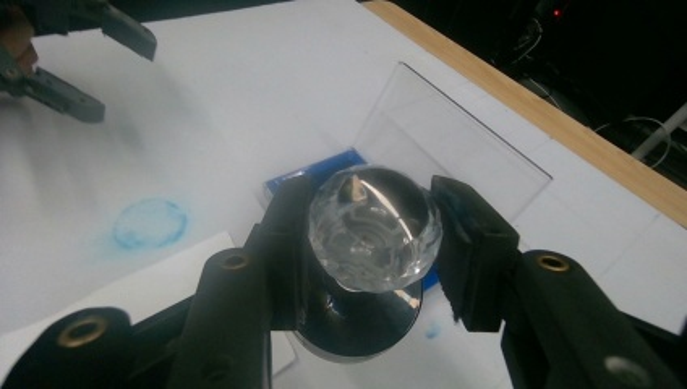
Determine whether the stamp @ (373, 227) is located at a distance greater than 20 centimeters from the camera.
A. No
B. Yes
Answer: A.
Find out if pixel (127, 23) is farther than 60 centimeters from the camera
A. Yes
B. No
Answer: B.
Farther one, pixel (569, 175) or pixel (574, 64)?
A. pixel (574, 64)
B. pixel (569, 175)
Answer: A.
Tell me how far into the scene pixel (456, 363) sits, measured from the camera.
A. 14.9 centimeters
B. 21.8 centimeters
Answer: B.
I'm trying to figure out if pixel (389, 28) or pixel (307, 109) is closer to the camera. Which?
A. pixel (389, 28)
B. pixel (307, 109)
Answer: B.
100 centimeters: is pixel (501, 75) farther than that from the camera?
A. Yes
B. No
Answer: B.
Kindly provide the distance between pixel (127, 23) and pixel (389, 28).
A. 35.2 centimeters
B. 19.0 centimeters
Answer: A.
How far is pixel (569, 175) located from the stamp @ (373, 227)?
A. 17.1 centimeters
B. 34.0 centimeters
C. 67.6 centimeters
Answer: B.
